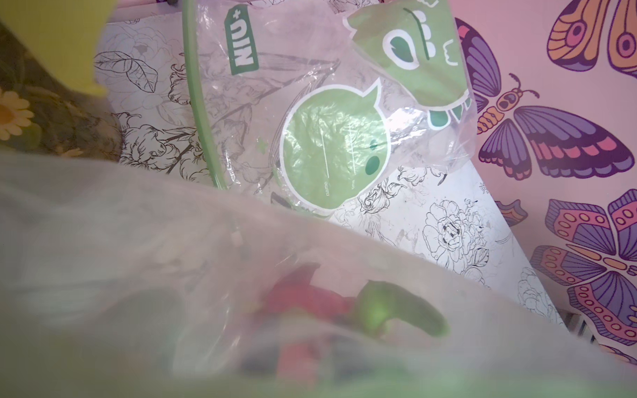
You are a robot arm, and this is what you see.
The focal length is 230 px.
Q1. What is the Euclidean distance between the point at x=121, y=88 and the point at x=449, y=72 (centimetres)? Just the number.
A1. 35.3

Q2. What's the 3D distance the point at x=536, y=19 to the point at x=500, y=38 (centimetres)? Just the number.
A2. 4.2

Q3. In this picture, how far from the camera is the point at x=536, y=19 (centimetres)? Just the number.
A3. 33.6

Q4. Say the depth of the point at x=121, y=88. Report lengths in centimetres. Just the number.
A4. 23.9

